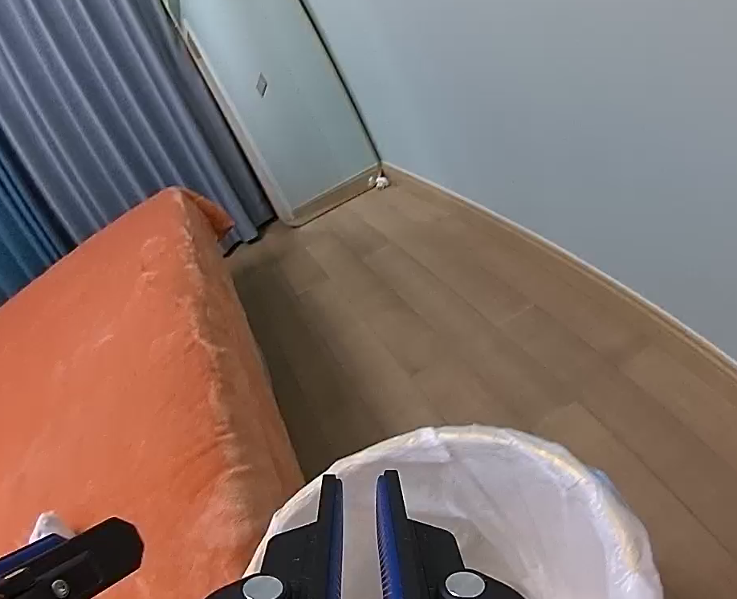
> what's the real distance the surface at (212, 471) to the surface at (616, 426)
No need to be exact.
It comes to 73 centimeters.
> Let me check the distance from the surface at (413, 565) to the surface at (244, 18). No need to be exact.
Around 209 centimeters, point to point.
> distance from the surface at (144, 57) to the surface at (71, 7)? No need to be exact.
My estimate is 39 centimeters.
> Which one is farther, camera-wise: the surface at (616, 426) or the surface at (144, 57)?
The surface at (144, 57) is farther.
> quick q: the surface at (212, 471) farther from cam than the surface at (71, 7)?
No.
> Checking: how far is the surface at (413, 565) from my camera right now? No need to be exact.
Around 8 centimeters.
> Work out how far the surface at (193, 485) is from the camera's viewpoint. No need to be exact.
42 centimeters or so.
> What depth does the camera see the surface at (244, 18) at? No need to be exact.
The camera is 173 centimeters from the surface at (244, 18).
